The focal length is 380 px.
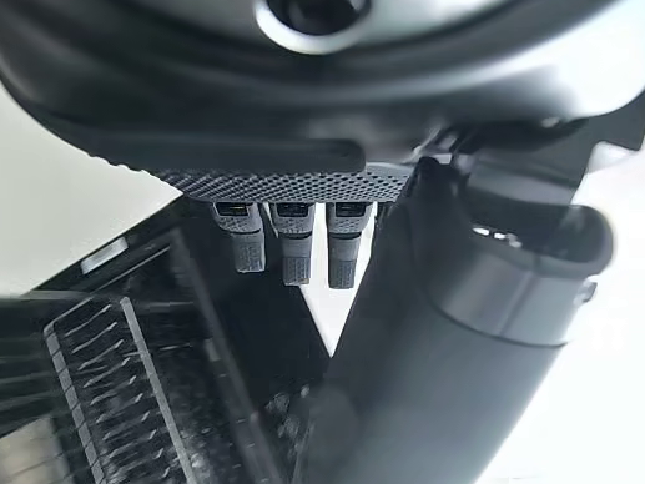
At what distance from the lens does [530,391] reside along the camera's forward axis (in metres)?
0.067

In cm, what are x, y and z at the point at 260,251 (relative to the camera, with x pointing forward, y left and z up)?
(16.1, 2.7, -0.4)

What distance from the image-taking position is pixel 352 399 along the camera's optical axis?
0.077 meters

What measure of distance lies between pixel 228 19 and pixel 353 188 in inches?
1.89

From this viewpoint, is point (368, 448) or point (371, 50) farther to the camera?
point (368, 448)

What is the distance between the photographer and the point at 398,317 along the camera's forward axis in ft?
0.220

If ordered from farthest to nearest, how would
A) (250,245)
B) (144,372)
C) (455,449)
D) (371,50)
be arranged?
1. (144,372)
2. (250,245)
3. (455,449)
4. (371,50)

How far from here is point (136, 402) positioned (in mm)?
418

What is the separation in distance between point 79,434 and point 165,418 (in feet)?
0.344

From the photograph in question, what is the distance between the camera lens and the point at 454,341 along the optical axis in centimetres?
6.3

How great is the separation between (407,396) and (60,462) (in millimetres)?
516

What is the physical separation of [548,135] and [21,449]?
1.930 ft

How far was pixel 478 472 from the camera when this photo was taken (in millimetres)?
74

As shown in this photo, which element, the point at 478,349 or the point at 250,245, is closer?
the point at 478,349

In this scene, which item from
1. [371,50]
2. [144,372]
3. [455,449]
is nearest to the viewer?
[371,50]

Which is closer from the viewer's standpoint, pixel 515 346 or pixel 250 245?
pixel 515 346

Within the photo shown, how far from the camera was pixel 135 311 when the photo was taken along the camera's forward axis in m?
0.438

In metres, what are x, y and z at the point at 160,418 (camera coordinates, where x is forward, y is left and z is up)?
(0.411, 0.182, -0.198)

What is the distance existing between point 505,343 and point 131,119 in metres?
0.068

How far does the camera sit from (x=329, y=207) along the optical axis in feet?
0.477

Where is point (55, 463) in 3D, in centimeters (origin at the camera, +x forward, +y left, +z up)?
(41.4, 30.4, -25.2)

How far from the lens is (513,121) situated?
0.184 ft

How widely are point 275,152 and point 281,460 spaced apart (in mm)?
388
